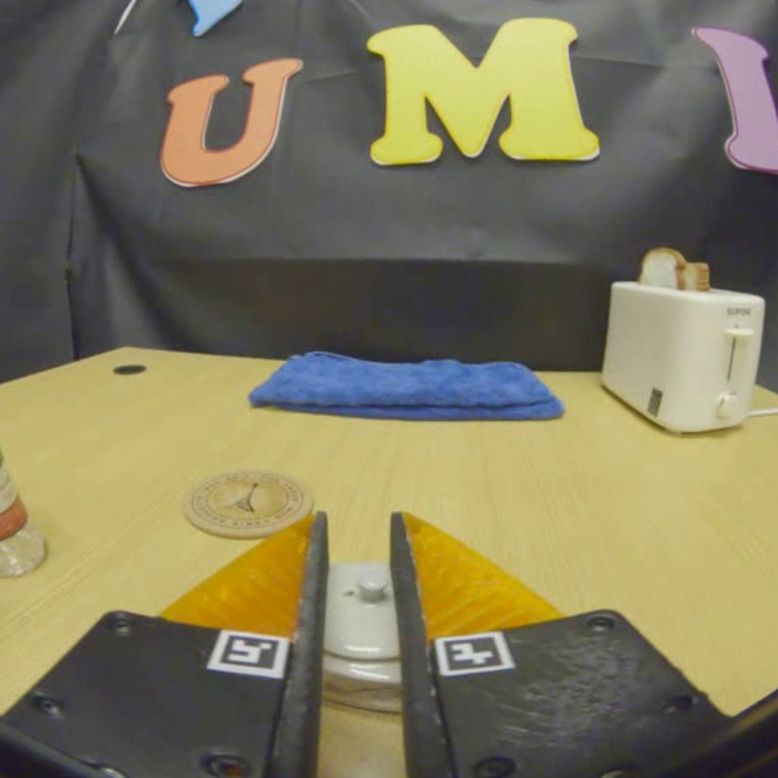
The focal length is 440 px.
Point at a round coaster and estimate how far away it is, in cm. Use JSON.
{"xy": [241, 505], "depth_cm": 26.6}
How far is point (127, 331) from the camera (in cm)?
81.3
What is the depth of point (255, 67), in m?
0.69
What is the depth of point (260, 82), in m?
0.69
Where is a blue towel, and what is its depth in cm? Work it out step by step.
Pixel: (326, 384)
Edges: (266, 381), (554, 396)
Size in pixels = √((554 - 266)² + (396 - 381)²) = 288 px
Physical size ≈ 33.7 cm
Distance = focal length · physical size / size in pixels = 440 · 33.7 / 288 = 51.5 cm
